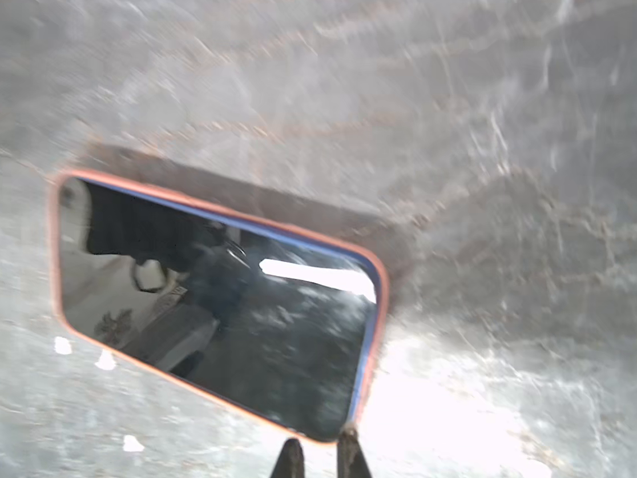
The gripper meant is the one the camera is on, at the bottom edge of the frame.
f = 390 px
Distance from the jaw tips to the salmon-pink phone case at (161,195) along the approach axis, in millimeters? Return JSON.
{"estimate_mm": 81}
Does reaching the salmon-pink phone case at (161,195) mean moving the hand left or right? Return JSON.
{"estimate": "left"}
